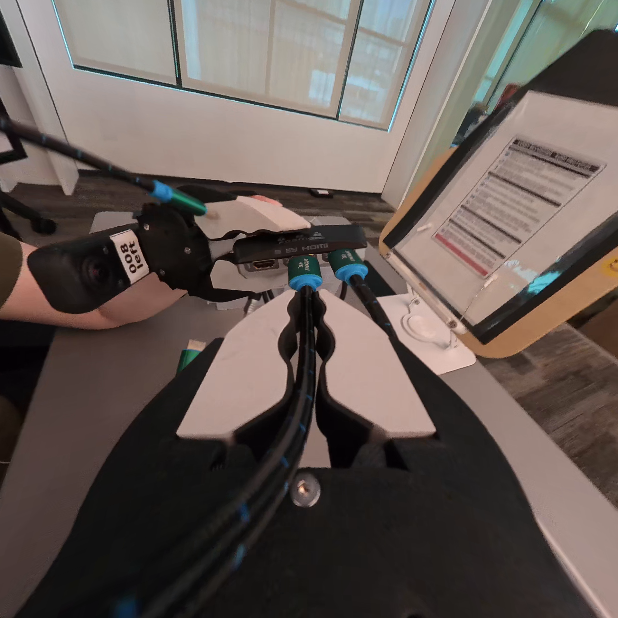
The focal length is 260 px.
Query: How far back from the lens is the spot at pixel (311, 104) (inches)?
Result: Looks like 104.3 in.
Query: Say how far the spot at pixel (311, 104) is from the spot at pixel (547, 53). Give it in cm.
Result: 314.7 cm
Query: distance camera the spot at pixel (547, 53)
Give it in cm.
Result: Somewhere near 319.7 cm.
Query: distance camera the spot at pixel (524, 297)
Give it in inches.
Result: Looks like 14.0 in.
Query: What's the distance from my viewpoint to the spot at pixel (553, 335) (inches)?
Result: That's 78.4 in.
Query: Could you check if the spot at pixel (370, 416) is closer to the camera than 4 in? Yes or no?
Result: yes
